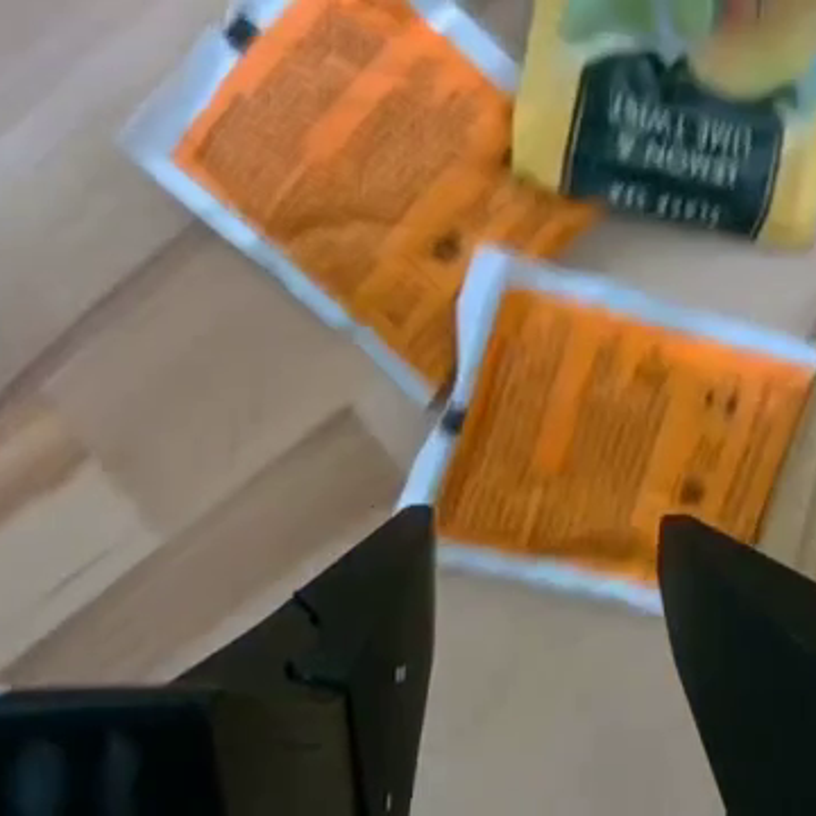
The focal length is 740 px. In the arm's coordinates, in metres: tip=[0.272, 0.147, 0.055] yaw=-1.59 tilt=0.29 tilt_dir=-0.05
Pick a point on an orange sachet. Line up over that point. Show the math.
Orange sachet: pixel (619, 427)
Going straight down, the gripper lands at: (536, 493)
Offset right in the picture ≈ 0.018 m
Offset up in the picture ≈ 0.014 m
Picture right, in the arm's axes = (cos(yaw), sin(yaw)) = (cos(-1.59), sin(-1.59)) = (-0.019, -1.000)
Picture up, in the arm's axes = (-sin(yaw), cos(yaw)) = (1.000, -0.019)
Move = offset right * picture right + offset up * picture up = 0.018 * (-0.019, -1.000) + 0.014 * (1.000, -0.019) = (0.014, -0.018) m
Goal = tip + move = (0.272, 0.147) + (0.014, -0.018) = (0.286, 0.129) m
Length of the move = sqrt(0.014^2 + (-0.018)^2) = 0.023 m
Lined up before the move (within 0.02 m)? 0.023 >= 0.02, so no
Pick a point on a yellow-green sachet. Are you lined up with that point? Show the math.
Yellow-green sachet: pixel (699, 103)
Going straight down, the gripper lands at: (536, 493)
Offset right in the picture ≈ 0.032 m
Offset up in the picture ≈ 0.078 m
Picture right, in the arm's axes = (cos(yaw), sin(yaw)) = (cos(-1.59), sin(-1.59)) = (-0.019, -1.000)
Picture up, in the arm's axes = (-sin(yaw), cos(yaw)) = (1.000, -0.019)
Move = offset right * picture right + offset up * picture up = 0.032 * (-0.019, -1.000) + 0.078 * (1.000, -0.019) = (0.077, -0.033) m
Goal = tip + move = (0.272, 0.147) + (0.077, -0.033) = (0.349, 0.114) m
Length of the move = sqrt(0.077^2 + (-0.033)^2) = 0.084 m
Lined up (within 0.02 m)? 0.084 >= 0.02, so no
